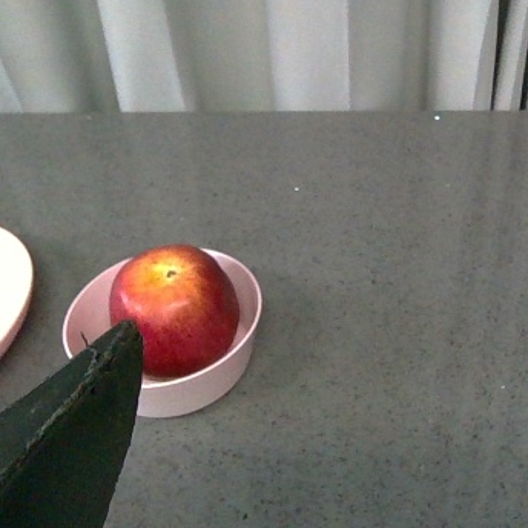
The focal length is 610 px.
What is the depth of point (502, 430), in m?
0.355
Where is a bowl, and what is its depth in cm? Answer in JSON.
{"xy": [178, 396], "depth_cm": 35.3}
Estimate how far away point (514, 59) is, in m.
0.669
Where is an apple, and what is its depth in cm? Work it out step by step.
Location: (171, 289)
Edges: (139, 255), (212, 363)
Span in pixels = √((212 - 139)² + (363 - 255)²) = 130 px
True span ≈ 7.9 cm
Distance from the camera = focal length × true span / span in pixels = 610 × 7.9 / 130 = 37.1 cm
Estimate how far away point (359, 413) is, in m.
0.365
